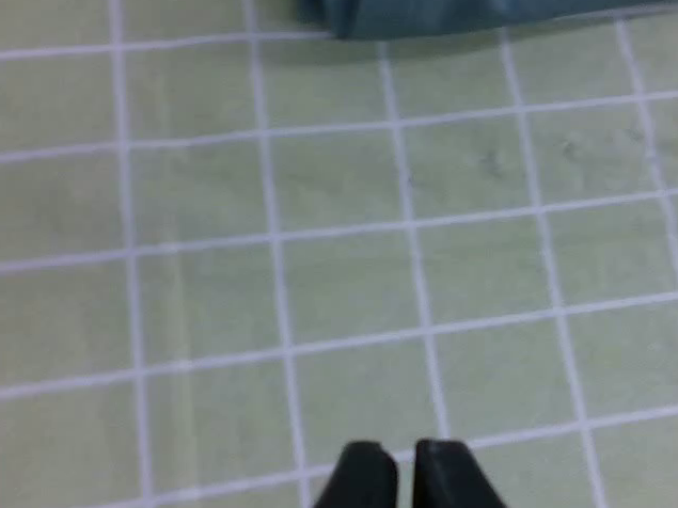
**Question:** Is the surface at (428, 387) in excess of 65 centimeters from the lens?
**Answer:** nope

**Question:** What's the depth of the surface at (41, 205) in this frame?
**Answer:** 33.1 centimeters

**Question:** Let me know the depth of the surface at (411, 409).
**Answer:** 31.9 centimeters

